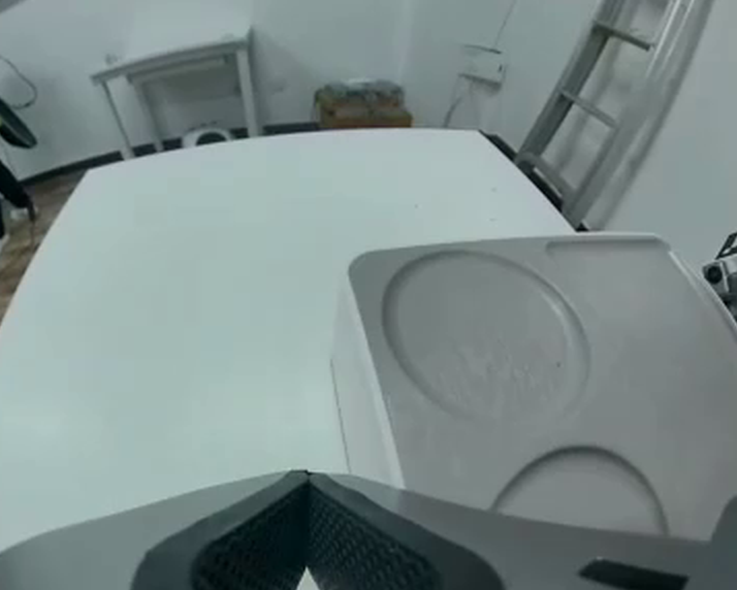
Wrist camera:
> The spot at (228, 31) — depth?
132.9 cm.
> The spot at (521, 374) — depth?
11.4 cm.
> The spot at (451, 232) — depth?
30.1 cm.
